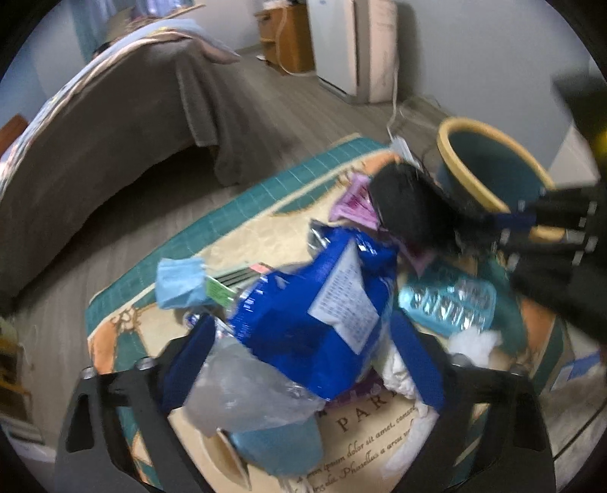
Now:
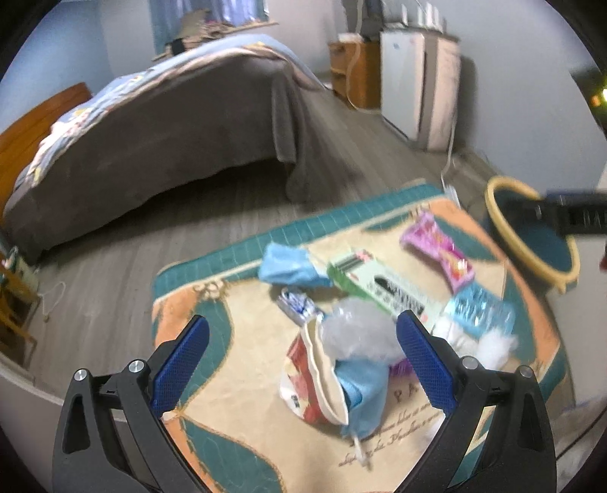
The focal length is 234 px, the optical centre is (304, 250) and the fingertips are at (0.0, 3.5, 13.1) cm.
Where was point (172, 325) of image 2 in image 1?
[102, 365]
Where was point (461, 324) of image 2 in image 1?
[421, 321]
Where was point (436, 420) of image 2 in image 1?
[399, 445]
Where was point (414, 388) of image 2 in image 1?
[363, 413]
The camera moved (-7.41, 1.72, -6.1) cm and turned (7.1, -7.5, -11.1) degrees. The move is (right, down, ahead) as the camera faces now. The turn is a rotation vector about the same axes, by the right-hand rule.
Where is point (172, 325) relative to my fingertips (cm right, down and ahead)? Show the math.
Same point in image 1: (102, 365)
Lens distortion: too large to triangulate
Depth by eye ≈ 25.3 cm
Right of the camera ≈ -16.8 cm
Down from the camera ≈ 9.6 cm
Offset = (right, down, depth) − fingertips = (-16.8, 9.6, 25.3) − (0.0, 3.5, 13.1) = (-16.8, 6.1, 12.2) cm
Between the fingers? no
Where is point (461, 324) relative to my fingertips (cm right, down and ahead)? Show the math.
Same point in image 1: (421, 321)
Lens distortion: too large to triangulate
Depth by eye ≈ 21.6 cm
Right of the camera ≈ 18.1 cm
Down from the camera ≈ 8.6 cm
Offset = (right, down, depth) − fingertips = (18.1, 8.6, 21.6) − (0.0, 3.5, 13.1) = (18.1, 5.1, 8.5) cm
Between the fingers? no
